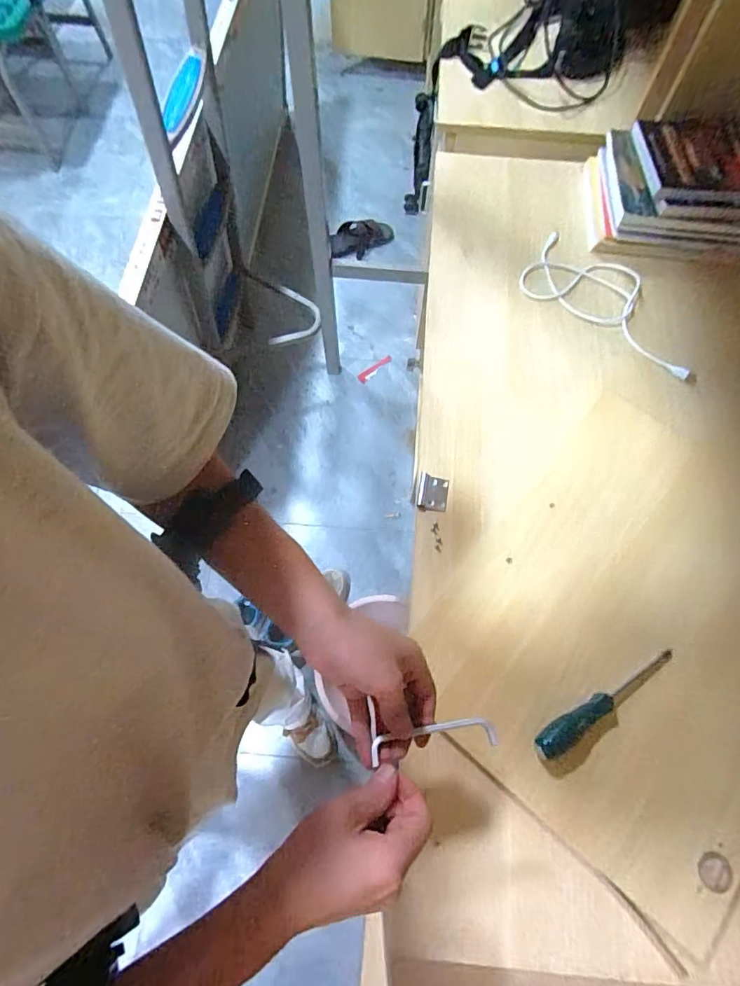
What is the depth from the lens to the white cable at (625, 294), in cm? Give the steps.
Opposite edges: (518, 282), (695, 379)
Real size across the view ≈ 31.5 cm
Size in the image = √((695 - 518)² + (379 - 282)²) = 202 px
Focal length ≈ 490 px
Depth = focal length × real size / size in the image = 490 × 31.5 / 202 = 76.4 cm
